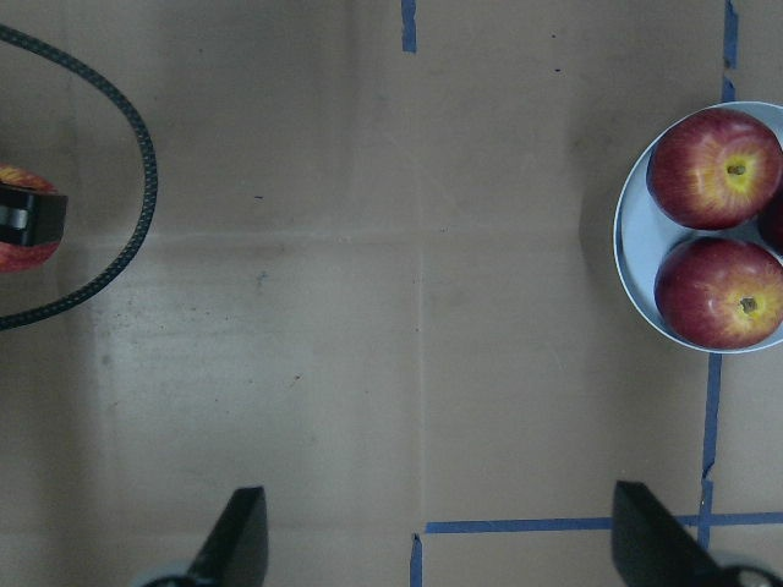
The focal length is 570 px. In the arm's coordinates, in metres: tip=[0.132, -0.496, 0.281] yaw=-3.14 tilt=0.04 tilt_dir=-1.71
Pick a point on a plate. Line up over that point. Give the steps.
Plate: pixel (645, 232)
Going straight down, the gripper lands at: (408, 342)
Offset right in the image: about 0.180 m
Offset up in the image: about 0.081 m
Image right, in the arm's axes = (cos(yaw), sin(yaw)) = (cos(-3.14), sin(-3.14)) = (-1.000, -0.002)
Image up, in the arm's axes = (-sin(yaw), cos(yaw)) = (0.002, -1.000)
Move = offset right * image right + offset up * image up = 0.180 * (-1.000, -0.002) + 0.081 * (0.002, -1.000) = (-0.180, -0.081) m
Goal = tip + move = (0.132, -0.496) + (-0.180, -0.081) = (-0.048, -0.577) m
Length of the move = sqrt((-0.180)^2 + (-0.081)^2) = 0.197 m
Already lined up (within 0.02 m)? 0.197 >= 0.02, so no
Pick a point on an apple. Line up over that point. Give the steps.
Apple: pixel (716, 164)
Going straight down, the gripper lands at: (408, 342)
Offset right in the image: about 0.196 m
Offset up in the image: about 0.121 m
Image right, in the arm's axes = (cos(yaw), sin(yaw)) = (cos(-3.14), sin(-3.14)) = (-1.000, -0.002)
Image up, in the arm's axes = (-sin(yaw), cos(yaw)) = (0.002, -1.000)
Move = offset right * image right + offset up * image up = 0.196 * (-1.000, -0.002) + 0.121 * (0.002, -1.000) = (-0.196, -0.121) m
Goal = tip + move = (0.132, -0.496) + (-0.196, -0.121) = (-0.064, -0.617) m
Length of the move = sqrt((-0.196)^2 + (-0.121)^2) = 0.230 m
Already lined up (within 0.02 m)? 0.230 >= 0.02, so no
